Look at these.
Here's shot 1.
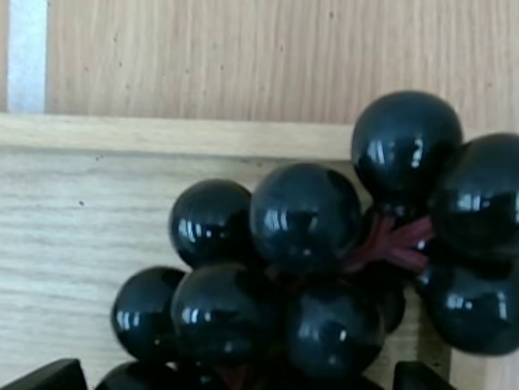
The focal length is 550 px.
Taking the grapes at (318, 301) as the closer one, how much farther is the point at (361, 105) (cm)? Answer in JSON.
{"result_cm": 5.2}
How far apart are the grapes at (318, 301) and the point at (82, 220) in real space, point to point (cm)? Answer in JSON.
{"result_cm": 8.4}
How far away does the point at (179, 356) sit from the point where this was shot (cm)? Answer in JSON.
{"result_cm": 11.1}
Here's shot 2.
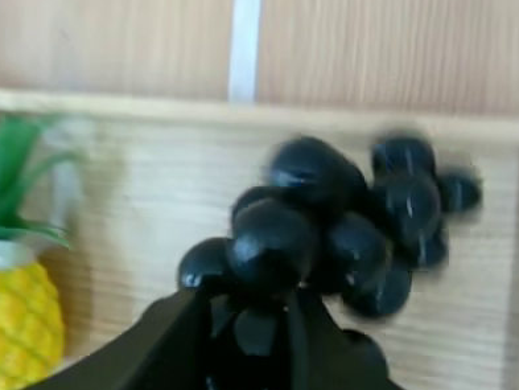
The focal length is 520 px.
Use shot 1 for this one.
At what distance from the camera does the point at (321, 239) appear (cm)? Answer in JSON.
{"result_cm": 9.0}
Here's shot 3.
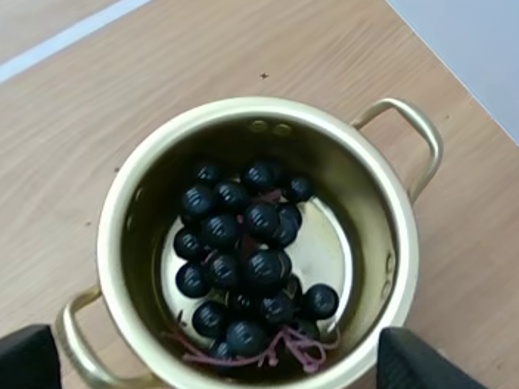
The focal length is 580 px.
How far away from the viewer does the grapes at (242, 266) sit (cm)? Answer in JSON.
{"result_cm": 30.3}
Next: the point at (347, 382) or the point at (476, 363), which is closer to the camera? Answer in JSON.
{"result": "point at (347, 382)"}
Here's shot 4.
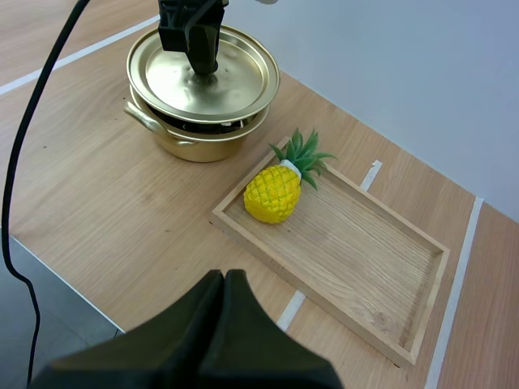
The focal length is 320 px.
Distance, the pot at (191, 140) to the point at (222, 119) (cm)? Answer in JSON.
{"result_cm": 4.2}
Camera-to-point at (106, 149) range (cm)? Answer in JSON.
{"result_cm": 38.7}
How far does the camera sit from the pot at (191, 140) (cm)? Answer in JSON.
{"result_cm": 34.4}
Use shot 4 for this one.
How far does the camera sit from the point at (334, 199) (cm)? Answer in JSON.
{"result_cm": 41.6}
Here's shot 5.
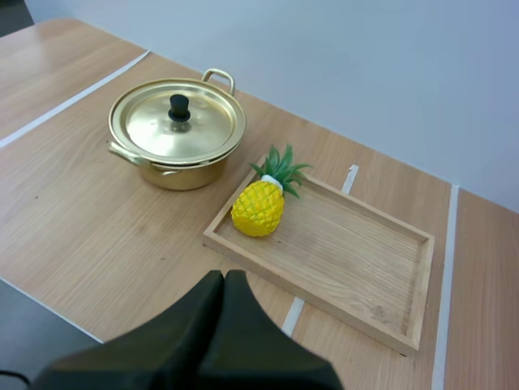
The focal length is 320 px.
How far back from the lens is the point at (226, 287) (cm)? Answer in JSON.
{"result_cm": 10.5}
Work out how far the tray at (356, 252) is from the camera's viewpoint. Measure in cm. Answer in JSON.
{"result_cm": 40.1}
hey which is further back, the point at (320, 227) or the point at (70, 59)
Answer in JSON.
{"result": "point at (70, 59)"}
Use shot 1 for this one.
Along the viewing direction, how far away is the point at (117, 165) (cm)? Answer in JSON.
{"result_cm": 15.1}
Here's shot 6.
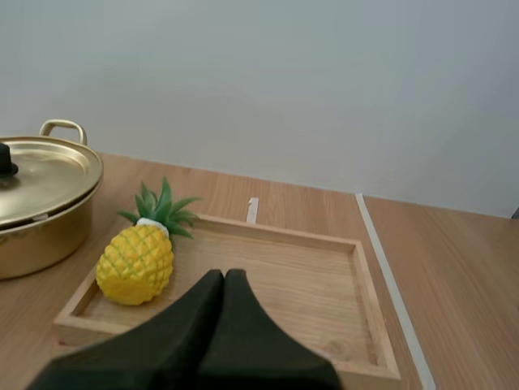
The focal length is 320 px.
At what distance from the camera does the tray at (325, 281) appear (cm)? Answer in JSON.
{"result_cm": 32.5}
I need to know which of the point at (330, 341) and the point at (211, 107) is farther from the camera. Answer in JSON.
{"result": "point at (211, 107)"}
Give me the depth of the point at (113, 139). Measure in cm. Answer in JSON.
{"result_cm": 48.5}
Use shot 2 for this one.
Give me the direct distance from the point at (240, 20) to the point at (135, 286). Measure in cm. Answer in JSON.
{"result_cm": 12.7}
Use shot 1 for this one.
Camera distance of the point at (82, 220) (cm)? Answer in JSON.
{"result_cm": 15.3}
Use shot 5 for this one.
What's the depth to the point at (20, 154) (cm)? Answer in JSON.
{"result_cm": 42.0}
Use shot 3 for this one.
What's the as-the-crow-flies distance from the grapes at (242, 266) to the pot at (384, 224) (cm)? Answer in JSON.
{"result_cm": 8.3}
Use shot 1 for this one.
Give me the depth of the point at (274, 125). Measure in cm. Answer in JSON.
{"result_cm": 12.8}
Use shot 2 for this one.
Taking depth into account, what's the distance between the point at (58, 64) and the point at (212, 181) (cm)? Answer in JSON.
{"result_cm": 10.3}
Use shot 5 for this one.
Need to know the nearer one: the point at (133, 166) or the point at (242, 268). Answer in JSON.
{"result": "point at (242, 268)"}
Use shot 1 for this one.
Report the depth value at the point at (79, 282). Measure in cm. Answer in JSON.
{"result_cm": 15.3}
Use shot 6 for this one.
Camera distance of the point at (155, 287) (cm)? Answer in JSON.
{"result_cm": 25.1}
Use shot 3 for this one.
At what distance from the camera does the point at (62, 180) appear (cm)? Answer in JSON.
{"result_cm": 37.5}
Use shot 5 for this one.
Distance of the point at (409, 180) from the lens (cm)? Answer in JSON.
{"result_cm": 51.2}
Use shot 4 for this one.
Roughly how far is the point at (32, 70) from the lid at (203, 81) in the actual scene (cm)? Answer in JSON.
{"result_cm": 25.8}
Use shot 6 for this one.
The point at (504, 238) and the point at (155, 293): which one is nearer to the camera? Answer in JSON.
{"result": "point at (155, 293)"}
